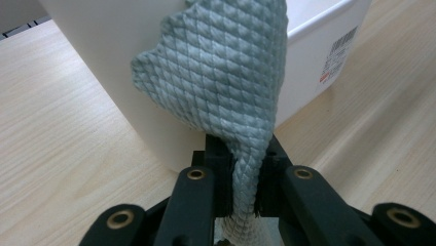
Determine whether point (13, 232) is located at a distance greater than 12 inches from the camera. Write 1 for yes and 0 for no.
0
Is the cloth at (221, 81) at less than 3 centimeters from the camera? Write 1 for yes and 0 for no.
0
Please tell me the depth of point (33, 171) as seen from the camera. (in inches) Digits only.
7.0
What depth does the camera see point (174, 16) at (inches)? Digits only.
2.5
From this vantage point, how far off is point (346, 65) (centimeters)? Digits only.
20.6
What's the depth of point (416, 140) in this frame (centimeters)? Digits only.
15.2
